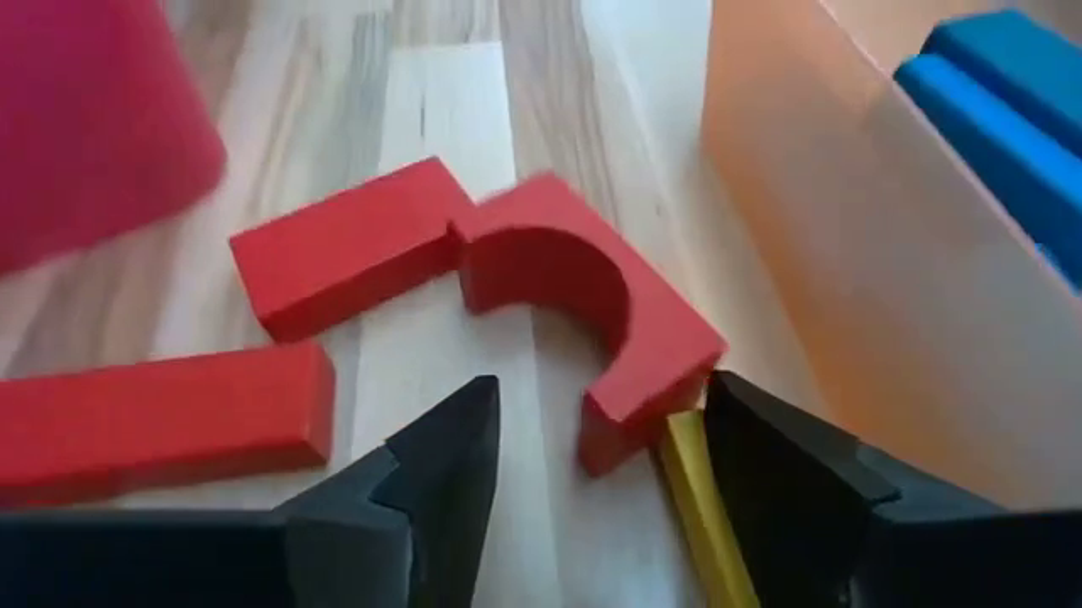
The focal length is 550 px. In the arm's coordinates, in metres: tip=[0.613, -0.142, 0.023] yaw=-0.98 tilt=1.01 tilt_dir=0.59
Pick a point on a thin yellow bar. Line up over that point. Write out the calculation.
Thin yellow bar: at (702, 505)
Where the gripper would land: (600, 400)
Error right in the image ≈ 0.017 m
Error up in the image ≈ -0.021 m
Image right, in the arm's axes = (cos(yaw), sin(yaw)) = (cos(-0.98), sin(-0.98)) = (0.557, -0.830)
Image up, in the arm's axes = (-sin(yaw), cos(yaw)) = (0.830, 0.557)
Move = error right · image right + error up · image up = 0.017 · (0.557, -0.830) + (-0.021) · (0.830, 0.557) = (-0.008, -0.026) m
Target = tip + move = (0.613, -0.142) + (-0.008, -0.026) = (0.605, -0.168) m
Length of the move = √((-0.008)² + (-0.026)²) = 0.027 m
Already lined up (within 0.02 m)? 0.027 ≥ 0.02, so no
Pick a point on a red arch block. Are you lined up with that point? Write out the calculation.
Red arch block: at (582, 289)
Where the gripper would land: (600, 400)
Error right in the image ≈ -0.002 m
Error up in the image ≈ 0.031 m
Image right, in the arm's axes = (cos(yaw), sin(yaw)) = (cos(-0.98), sin(-0.98)) = (0.557, -0.830)
Image up, in the arm's axes = (-sin(yaw), cos(yaw)) = (0.830, 0.557)
Move = error right · image right + error up · image up = -0.002 · (0.557, -0.830) + 0.031 · (0.830, 0.557) = (0.025, 0.019) m
Target = tip + move = (0.613, -0.142) + (0.025, 0.019) = (0.638, -0.123) m
Length of the move = √(0.025² + 0.019²) = 0.031 m
Lined up (within 0.02 m)? 0.031 ≥ 0.02, so no
